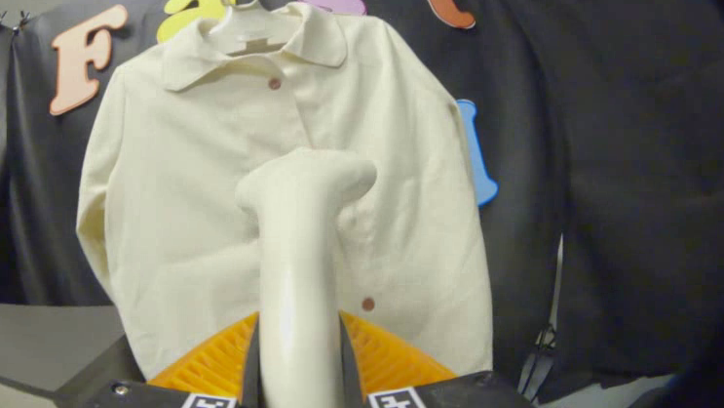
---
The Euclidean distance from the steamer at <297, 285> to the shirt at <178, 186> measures 0.224 m.
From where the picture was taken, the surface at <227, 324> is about 0.268 m away.
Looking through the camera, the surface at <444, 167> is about 0.359 m away.
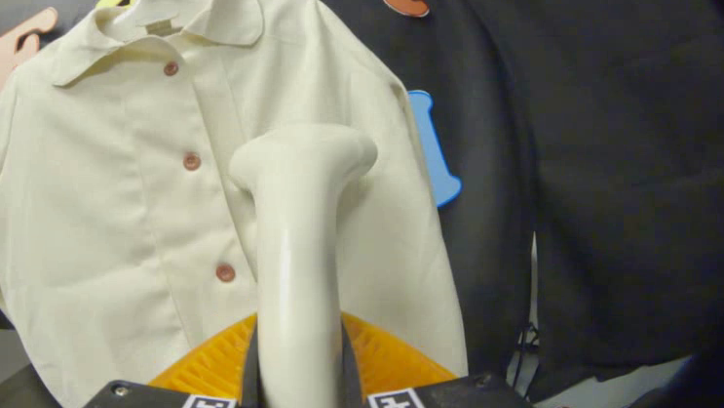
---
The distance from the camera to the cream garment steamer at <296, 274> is 0.123 m.
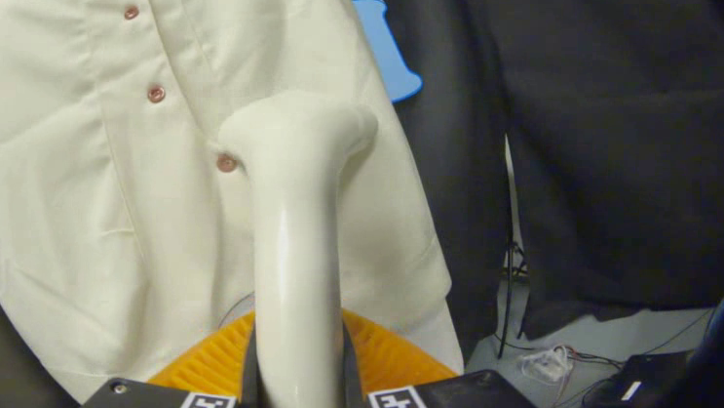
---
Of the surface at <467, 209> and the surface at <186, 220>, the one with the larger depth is the surface at <467, 209>.
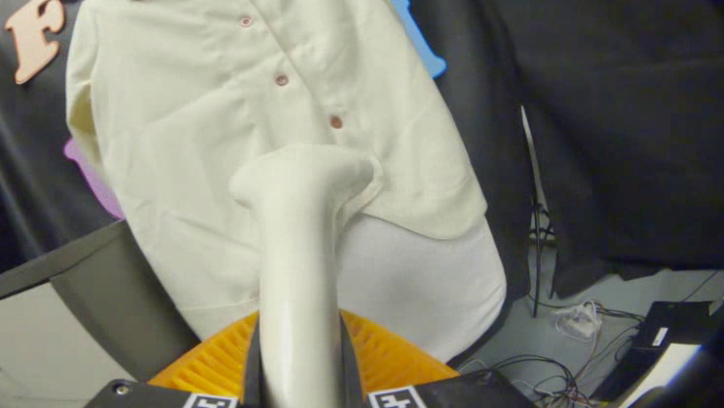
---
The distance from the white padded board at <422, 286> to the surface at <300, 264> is 0.292 m.
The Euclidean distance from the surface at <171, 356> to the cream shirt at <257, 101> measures 0.325 m.
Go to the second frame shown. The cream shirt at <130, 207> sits 0.194 m from the camera.
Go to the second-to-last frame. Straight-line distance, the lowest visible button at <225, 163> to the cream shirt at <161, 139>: 0.054 m.
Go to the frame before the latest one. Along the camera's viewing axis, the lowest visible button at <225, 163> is 0.218 m out.
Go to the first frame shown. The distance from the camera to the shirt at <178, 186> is 0.275 m.
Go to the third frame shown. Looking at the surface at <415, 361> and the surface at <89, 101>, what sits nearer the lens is the surface at <415, 361>.
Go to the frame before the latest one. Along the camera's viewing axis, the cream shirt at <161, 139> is 0.194 m out.
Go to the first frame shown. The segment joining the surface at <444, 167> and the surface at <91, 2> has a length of 1.102 m.
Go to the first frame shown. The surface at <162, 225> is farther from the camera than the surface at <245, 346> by 0.160 m.
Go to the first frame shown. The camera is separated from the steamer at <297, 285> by 0.121 m.
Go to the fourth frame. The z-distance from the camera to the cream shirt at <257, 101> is 0.314 m.
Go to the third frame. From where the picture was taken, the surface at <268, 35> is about 0.230 m away.
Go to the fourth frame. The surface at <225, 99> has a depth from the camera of 0.302 m.
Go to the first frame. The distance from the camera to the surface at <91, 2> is 0.495 m.
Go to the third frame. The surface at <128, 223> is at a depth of 0.185 m.
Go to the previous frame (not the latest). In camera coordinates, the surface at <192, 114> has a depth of 0.204 m.
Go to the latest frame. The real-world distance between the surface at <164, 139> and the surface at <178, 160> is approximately 0.033 m.
